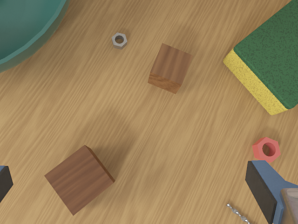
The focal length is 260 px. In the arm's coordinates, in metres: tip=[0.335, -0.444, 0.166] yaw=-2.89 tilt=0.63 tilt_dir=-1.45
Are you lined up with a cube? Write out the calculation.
Cube: at (79, 179)
Spot straight below the gripper: (127, 170)
Offset right in the picture ≈ -0.034 m
Offset up in the picture ≈ -0.005 m
Picture right, in the arm's axes = (cos(yaw), sin(yaw)) = (cos(-2.89), sin(-2.89)) = (-0.969, -0.249)
Picture up, in the arm's axes = (-sin(yaw), cos(yaw)) = (0.249, -0.969)
Move = offset right × picture right + offset up × picture up = -0.034 × (-0.969, -0.249) + (-0.005) × (0.249, -0.969) = (0.032, 0.013) m
Target = tip + move = (0.335, -0.444) + (0.032, 0.013) = (0.367, -0.431) m
Distance to move = √(0.032² + 0.013²) = 0.035 m
Lined up (within 0.02 m)? 0.035 ≥ 0.02, so no
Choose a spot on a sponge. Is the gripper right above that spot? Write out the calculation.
Sponge: at (290, 53)
Spot straight below the gripper: (127, 170)
Offset right in the picture ≈ 0.142 m
Offset up in the picture ≈ 0.097 m
Picture right, in the arm's axes = (cos(yaw), sin(yaw)) = (cos(-2.89), sin(-2.89)) = (-0.969, -0.249)
Picture up, in the arm's axes = (-sin(yaw), cos(yaw)) = (0.249, -0.969)
Move = offset right × picture right + offset up × picture up = 0.142 × (-0.969, -0.249) + 0.097 × (0.249, -0.969) = (-0.113, -0.129) m
Target = tip + move = (0.335, -0.444) + (-0.113, -0.129) = (0.222, -0.573) m
Distance to move = √((-0.113)² + (-0.129)²) = 0.171 m
Lined up (within 0.02 m)? 0.171 ≥ 0.02, so no
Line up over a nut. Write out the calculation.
Nut: at (120, 37)
Spot straight below the gripper: (127, 170)
Offset right in the picture ≈ -0.005 m
Offset up in the picture ≈ 0.123 m
Picture right, in the arm's axes = (cos(yaw), sin(yaw)) = (cos(-2.89), sin(-2.89)) = (-0.969, -0.249)
Picture up, in the arm's axes = (-sin(yaw), cos(yaw)) = (0.249, -0.969)
Move = offset right × picture right + offset up × picture up = -0.005 × (-0.969, -0.249) + 0.123 × (0.249, -0.969) = (0.035, -0.118) m
Target = tip + move = (0.335, -0.444) + (0.035, -0.118) = (0.370, -0.562) m
Distance to move = √(0.035² + (-0.118)²) = 0.123 m
Lined up before the move (within 0.02 m)? 0.123 ≥ 0.02, so no
